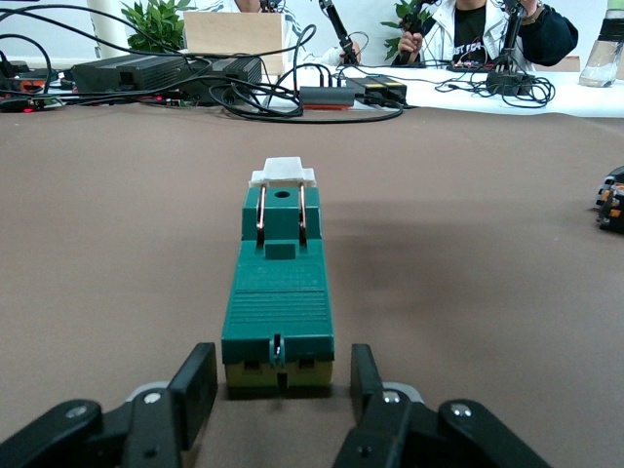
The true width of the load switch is 4.3 centimeters.
